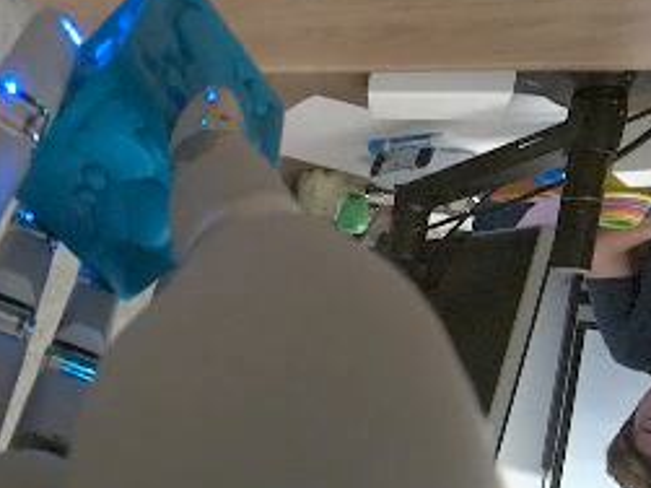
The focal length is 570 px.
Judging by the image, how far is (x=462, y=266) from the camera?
938 millimetres

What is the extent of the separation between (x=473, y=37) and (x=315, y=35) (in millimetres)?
134

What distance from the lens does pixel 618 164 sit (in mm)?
815

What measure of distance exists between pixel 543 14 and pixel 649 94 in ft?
0.669

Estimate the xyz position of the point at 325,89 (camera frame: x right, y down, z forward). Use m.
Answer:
(-0.010, -0.176, 0.780)

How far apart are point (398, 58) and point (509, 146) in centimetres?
18.1

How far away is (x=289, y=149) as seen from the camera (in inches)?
40.10

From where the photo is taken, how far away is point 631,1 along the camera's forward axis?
524 mm

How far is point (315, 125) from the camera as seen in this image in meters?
0.909

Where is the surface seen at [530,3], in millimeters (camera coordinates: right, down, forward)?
(143, -165, 530)

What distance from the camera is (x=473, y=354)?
0.860 meters

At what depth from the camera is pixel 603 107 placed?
0.665 metres

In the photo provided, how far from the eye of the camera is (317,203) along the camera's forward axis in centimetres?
115.7

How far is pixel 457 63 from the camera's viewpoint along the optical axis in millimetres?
632

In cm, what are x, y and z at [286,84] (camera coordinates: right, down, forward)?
(-5.6, -18.2, 76.4)
